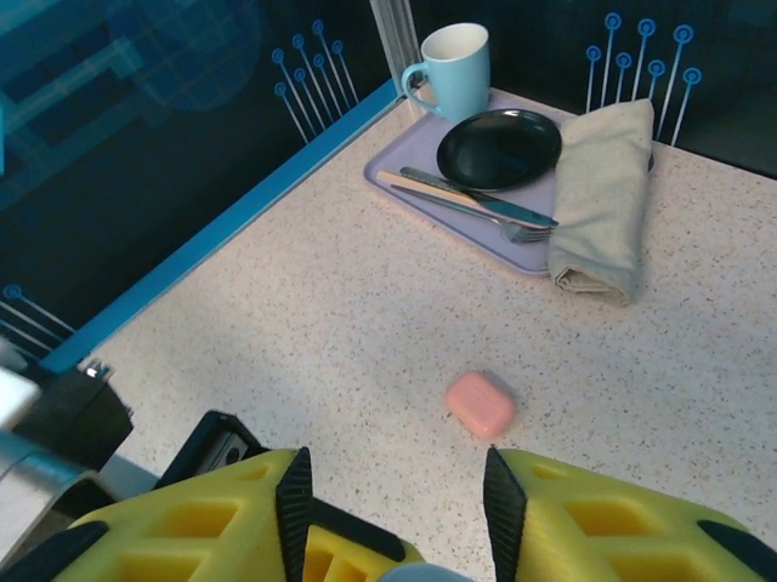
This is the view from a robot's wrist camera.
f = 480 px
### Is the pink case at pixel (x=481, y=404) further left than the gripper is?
Nope.

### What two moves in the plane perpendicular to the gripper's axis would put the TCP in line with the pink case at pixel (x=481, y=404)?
Go 7.6 cm right and 19.2 cm down.

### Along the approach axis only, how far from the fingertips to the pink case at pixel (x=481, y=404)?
Looks like 25.8 cm.

